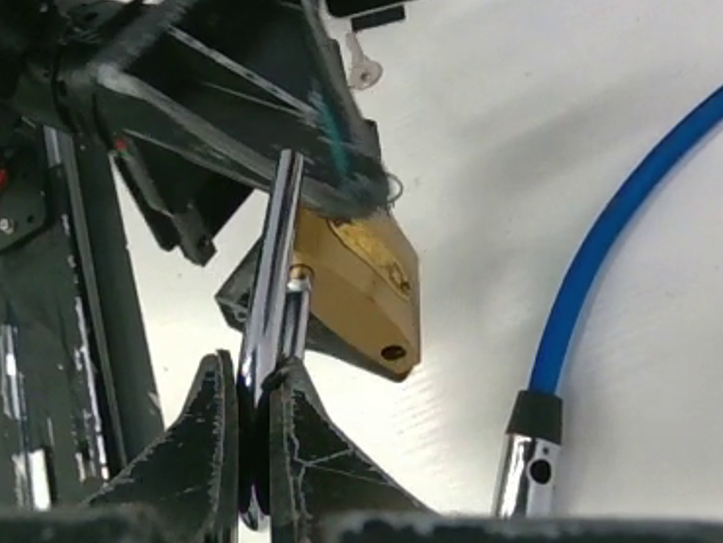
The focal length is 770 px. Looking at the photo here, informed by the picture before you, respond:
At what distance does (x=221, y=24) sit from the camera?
21.6 cm

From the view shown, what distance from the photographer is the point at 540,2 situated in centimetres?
43.3

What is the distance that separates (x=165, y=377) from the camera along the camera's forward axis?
450mm

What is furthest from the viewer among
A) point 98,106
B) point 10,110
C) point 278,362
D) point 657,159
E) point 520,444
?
point 657,159

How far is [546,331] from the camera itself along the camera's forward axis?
360mm

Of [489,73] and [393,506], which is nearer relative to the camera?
[393,506]

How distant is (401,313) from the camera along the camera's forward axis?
0.734 ft

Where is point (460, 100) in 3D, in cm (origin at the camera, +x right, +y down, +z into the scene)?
(5.3, -9.4, 43.3)

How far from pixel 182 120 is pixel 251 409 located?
10.5 cm

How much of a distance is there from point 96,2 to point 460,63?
0.736 ft

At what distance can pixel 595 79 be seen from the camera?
0.41 m

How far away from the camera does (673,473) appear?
33.4 centimetres

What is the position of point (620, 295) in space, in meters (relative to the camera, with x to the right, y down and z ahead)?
(0.118, 0.011, 0.366)

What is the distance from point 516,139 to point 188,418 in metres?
0.34

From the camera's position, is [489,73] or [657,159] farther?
[489,73]

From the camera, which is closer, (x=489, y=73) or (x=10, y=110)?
(x=10, y=110)

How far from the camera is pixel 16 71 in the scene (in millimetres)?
273

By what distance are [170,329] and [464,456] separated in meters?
0.20

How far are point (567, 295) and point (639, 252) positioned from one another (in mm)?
40

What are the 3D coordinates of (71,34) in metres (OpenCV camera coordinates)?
(-0.105, -0.086, 0.267)

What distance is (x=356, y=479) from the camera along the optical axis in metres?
0.09

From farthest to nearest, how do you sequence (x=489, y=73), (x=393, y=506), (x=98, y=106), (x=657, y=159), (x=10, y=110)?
(x=489, y=73), (x=657, y=159), (x=10, y=110), (x=98, y=106), (x=393, y=506)

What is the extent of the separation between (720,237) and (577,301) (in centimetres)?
6.7
